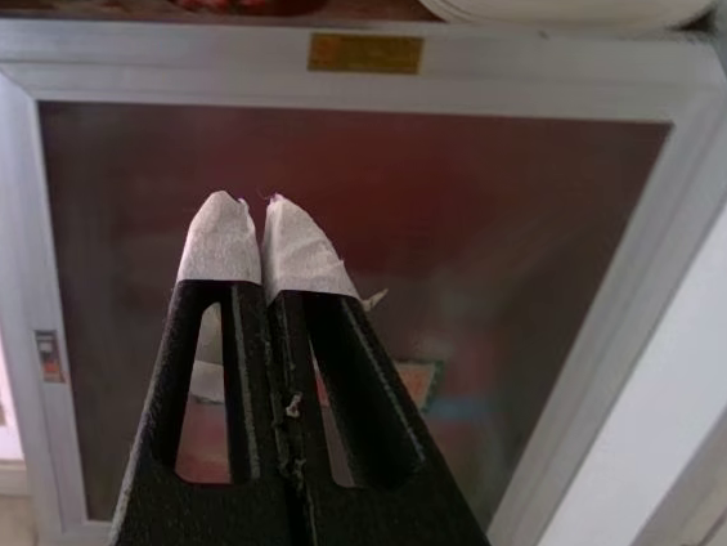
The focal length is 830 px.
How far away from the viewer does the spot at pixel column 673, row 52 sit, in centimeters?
About 73.1 cm.
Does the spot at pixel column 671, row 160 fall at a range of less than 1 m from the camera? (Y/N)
Y.
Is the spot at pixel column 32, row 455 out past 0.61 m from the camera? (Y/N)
Y.
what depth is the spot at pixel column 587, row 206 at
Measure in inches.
Approximately 33.0 in.
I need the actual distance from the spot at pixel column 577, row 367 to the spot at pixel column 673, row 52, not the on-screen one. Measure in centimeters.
That's roughly 38.3 cm.
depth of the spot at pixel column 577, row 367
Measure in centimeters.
Looks like 99.1 cm.
